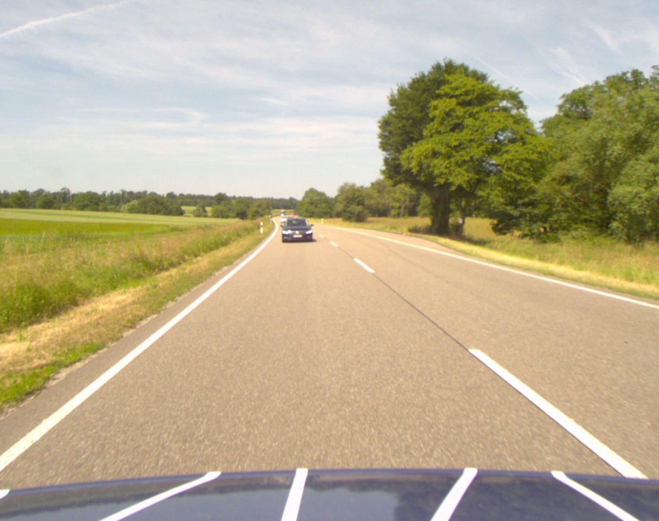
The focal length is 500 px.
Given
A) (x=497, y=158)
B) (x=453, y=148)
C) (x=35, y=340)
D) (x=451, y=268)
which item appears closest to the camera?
(x=35, y=340)

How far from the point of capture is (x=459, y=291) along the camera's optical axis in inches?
419

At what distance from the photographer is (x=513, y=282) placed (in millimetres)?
12124

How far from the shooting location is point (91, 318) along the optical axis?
835 cm

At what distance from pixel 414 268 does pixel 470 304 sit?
5.98 meters

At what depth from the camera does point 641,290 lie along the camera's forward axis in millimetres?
10733

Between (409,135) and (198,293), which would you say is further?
(409,135)

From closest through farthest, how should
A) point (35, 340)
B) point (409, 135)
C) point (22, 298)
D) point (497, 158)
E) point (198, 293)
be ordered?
point (35, 340) → point (22, 298) → point (198, 293) → point (497, 158) → point (409, 135)

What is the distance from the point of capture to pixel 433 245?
1067 inches

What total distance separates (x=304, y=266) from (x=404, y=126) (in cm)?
2217

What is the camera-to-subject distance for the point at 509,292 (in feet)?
35.0

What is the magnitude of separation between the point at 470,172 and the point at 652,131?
1383cm

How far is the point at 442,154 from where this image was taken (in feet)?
106

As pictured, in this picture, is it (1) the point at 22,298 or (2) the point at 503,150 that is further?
(2) the point at 503,150

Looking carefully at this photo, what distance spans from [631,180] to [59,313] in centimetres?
3769

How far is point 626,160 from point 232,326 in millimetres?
39646

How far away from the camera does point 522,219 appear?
46.8 meters

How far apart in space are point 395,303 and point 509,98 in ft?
92.7

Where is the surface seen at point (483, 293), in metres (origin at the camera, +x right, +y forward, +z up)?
(3.12, 10.48, -0.64)

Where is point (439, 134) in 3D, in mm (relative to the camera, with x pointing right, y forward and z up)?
(7362, 33666, 8589)

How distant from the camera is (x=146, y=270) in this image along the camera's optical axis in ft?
47.0

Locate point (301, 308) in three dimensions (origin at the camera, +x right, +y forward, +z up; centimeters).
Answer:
(-52, 918, -85)

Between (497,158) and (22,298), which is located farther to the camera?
(497,158)
